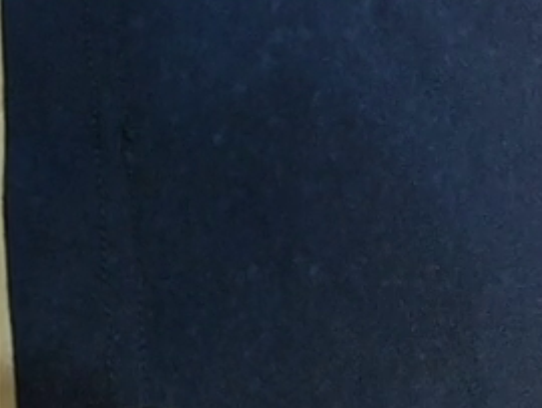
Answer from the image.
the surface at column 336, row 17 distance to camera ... 153 millimeters
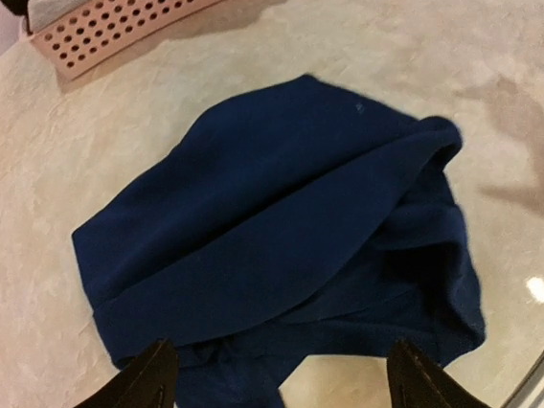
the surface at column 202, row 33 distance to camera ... 308 millimeters
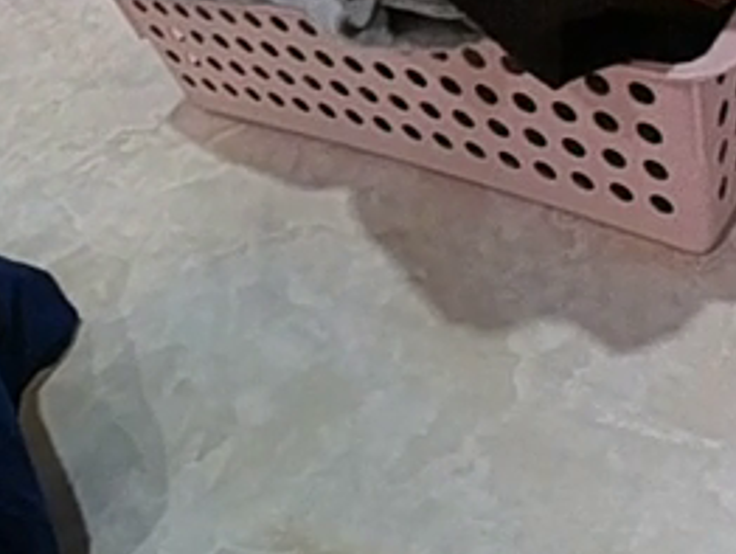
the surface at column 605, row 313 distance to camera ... 309 millimeters
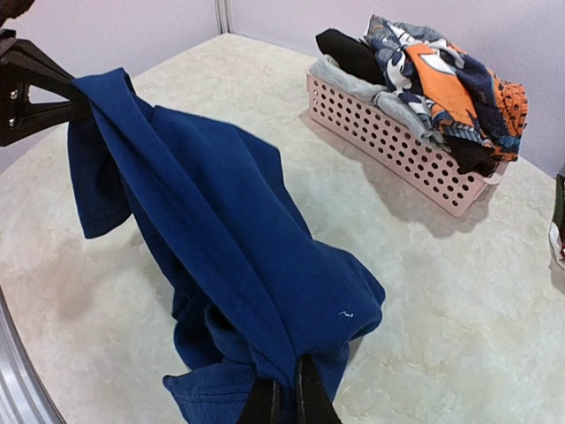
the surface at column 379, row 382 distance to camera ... 234 millimeters
